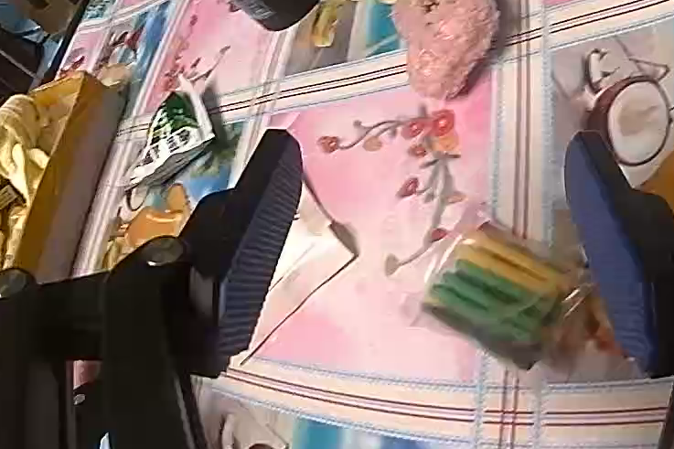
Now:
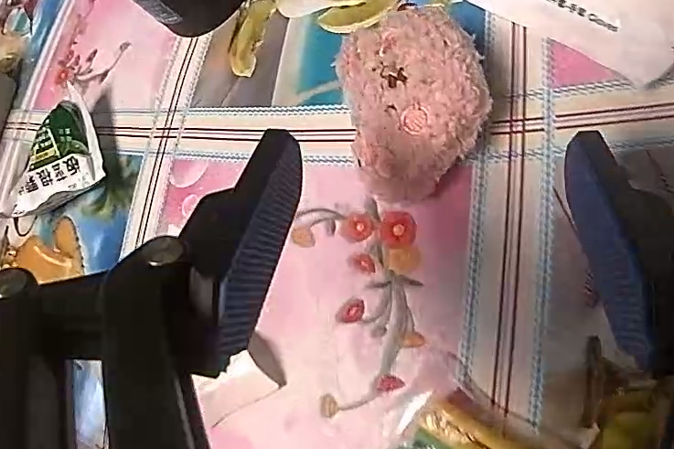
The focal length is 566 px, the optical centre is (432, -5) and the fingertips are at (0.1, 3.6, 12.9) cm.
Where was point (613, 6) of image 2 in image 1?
out of view
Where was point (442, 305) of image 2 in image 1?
[475, 168]
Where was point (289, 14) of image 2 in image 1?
out of view
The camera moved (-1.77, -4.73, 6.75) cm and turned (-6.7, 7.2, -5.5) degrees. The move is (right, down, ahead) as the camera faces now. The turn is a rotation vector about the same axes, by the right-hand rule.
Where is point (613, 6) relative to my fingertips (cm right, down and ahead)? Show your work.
Match in image 1: out of view, so can't triangulate
Estimated depth ≈ 16.2 cm
Right of the camera ≈ 5.4 cm
Down from the camera ≈ 0.3 cm
Offset = (right, down, depth) - fingertips = (5.4, 0.3, 16.2) - (0.1, 3.6, 12.9) = (5.3, -3.3, 3.3) cm
Between the fingers? no
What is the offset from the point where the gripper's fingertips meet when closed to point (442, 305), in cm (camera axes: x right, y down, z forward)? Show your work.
Match in image 1: (475, 168)
Lens distortion: too large to triangulate
Estimated depth ≈ 14.1 cm
Right of the camera ≈ 0.3 cm
Down from the camera ≈ 8.7 cm
Offset = (right, down, depth) - fingertips = (0.3, 8.7, 14.1) - (0.1, 3.6, 12.9) = (0.2, 5.1, 1.2) cm
Between the fingers? no
